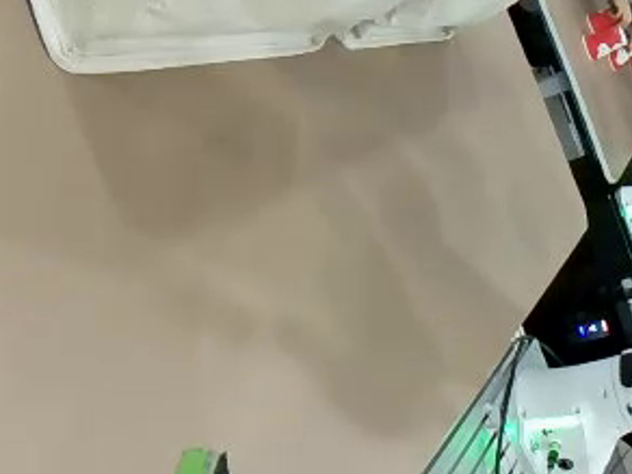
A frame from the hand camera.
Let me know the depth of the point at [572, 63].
195.0 centimeters
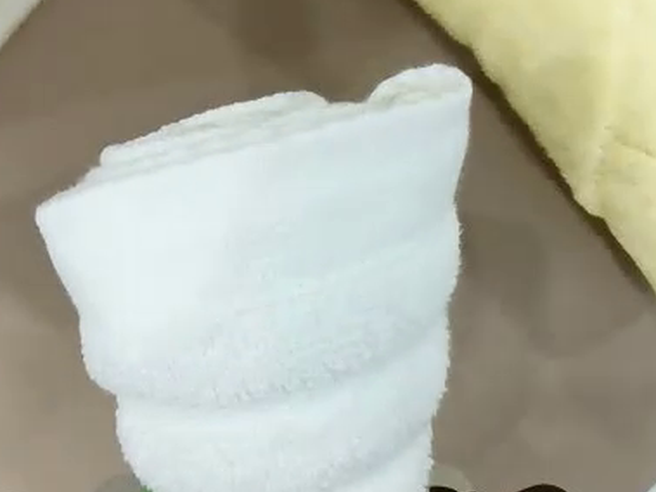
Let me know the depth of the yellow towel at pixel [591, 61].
14.8 centimeters
